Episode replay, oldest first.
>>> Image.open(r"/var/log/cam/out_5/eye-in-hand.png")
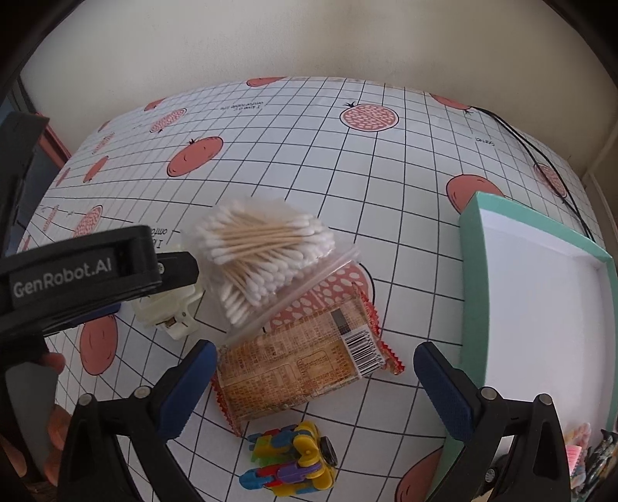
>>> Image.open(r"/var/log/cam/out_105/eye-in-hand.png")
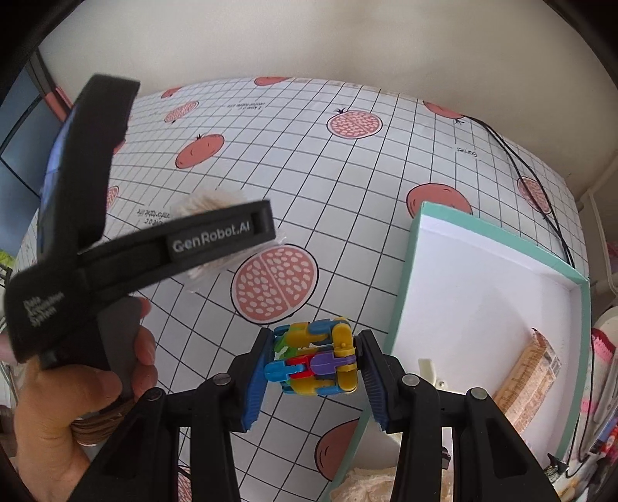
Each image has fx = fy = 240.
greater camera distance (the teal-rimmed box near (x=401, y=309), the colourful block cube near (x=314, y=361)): teal-rimmed box
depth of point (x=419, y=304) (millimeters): 161
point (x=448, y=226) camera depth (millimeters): 179
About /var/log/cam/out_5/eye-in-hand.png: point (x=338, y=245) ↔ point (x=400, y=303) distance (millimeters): 53
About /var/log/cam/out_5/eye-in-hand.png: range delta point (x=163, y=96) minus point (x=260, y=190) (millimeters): 205
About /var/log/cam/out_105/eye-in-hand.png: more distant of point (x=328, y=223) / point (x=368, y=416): point (x=328, y=223)
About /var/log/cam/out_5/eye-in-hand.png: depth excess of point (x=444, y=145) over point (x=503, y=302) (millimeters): 70
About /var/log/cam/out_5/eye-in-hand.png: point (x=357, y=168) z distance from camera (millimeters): 183
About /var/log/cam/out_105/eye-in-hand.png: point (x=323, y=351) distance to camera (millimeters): 97
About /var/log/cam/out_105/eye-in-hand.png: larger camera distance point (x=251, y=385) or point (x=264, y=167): point (x=264, y=167)
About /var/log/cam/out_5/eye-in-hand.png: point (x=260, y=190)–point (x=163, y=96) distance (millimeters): 544
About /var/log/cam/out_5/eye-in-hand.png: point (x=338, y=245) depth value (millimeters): 152
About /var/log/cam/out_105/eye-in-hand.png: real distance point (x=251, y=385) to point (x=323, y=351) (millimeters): 35
